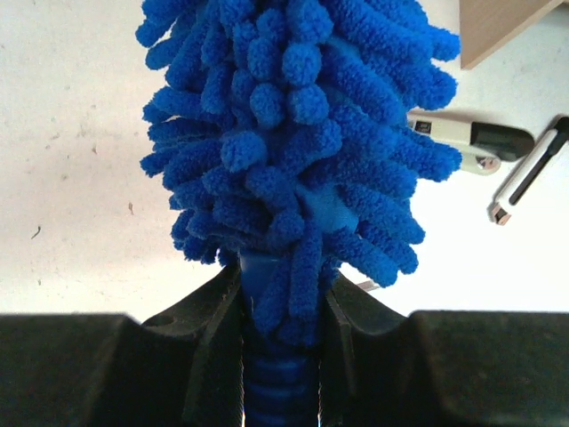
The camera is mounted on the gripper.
The camera's distance to pixel (139,233) comes out to 31.6 centimetres.
The camera's distance to pixel (535,128) comes out to 40.9 centimetres.
The camera's distance to pixel (196,93) comes out to 9.9 centimetres.
